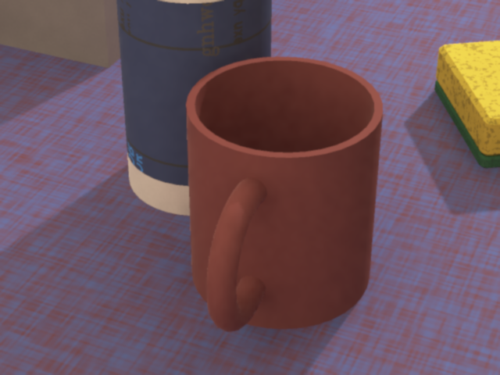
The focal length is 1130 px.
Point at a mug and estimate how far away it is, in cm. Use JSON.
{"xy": [283, 192], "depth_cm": 38.0}
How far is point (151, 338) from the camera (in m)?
0.410
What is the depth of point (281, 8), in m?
0.632
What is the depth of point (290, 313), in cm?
41.1
